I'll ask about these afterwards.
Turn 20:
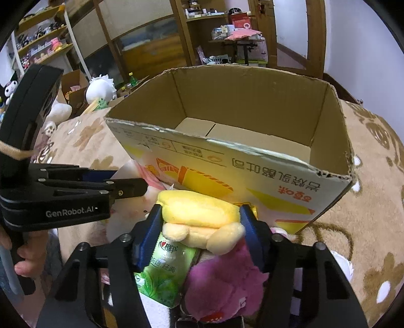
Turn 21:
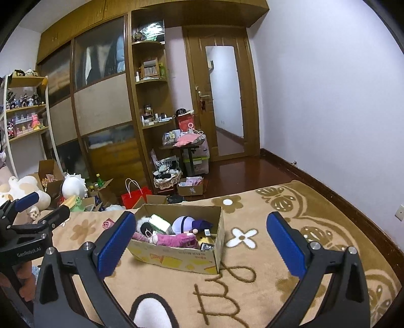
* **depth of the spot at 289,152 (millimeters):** 1587
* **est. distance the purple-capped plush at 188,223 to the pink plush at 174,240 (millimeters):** 74
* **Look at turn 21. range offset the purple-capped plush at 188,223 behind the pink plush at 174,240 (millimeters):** 68
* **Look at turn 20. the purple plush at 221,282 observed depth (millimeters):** 97
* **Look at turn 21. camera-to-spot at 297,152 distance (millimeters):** 1439
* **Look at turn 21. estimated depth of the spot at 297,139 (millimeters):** 1403
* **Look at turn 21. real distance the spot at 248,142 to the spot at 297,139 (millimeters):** 830
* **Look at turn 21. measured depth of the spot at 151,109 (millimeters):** 1478
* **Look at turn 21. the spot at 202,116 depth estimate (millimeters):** 1929
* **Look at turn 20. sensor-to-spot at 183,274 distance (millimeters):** 118
